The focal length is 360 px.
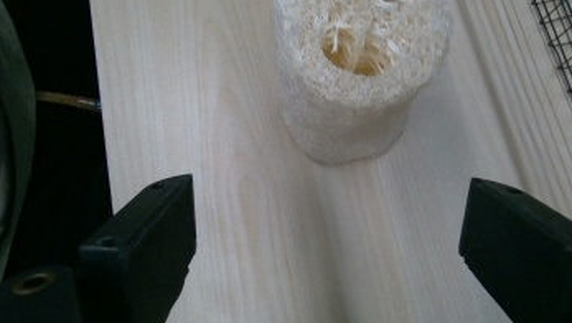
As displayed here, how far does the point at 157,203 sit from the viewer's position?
0.263 ft

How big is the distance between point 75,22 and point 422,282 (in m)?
0.36

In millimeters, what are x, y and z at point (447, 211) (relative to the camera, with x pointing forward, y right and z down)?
(177, 81, 25)

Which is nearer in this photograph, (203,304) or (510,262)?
(510,262)

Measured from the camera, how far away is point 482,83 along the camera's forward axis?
0.19 metres

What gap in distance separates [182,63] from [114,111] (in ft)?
0.15

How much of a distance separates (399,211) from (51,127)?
0.29 meters

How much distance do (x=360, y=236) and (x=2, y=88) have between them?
306 millimetres

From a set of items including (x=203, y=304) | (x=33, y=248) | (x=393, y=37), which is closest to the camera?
(x=393, y=37)

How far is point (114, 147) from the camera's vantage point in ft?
0.65

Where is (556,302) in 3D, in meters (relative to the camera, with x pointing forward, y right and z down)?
(0.065, 0.051, 0.026)

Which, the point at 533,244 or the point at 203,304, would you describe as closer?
the point at 533,244

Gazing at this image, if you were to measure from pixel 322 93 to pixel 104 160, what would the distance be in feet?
0.85

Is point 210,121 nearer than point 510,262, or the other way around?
point 510,262

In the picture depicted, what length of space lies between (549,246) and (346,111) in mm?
69

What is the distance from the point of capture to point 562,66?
0.19 metres

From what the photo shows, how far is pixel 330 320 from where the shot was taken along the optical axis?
17.1cm

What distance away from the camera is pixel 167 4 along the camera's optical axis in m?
0.21

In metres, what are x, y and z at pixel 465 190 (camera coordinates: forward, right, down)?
(0.178, 0.091, 0.015)

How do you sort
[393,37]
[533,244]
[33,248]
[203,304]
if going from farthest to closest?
[33,248] > [203,304] > [393,37] > [533,244]

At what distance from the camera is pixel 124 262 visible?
2.46 inches

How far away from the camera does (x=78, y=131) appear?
0.32 meters

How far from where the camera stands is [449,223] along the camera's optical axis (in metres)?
0.18
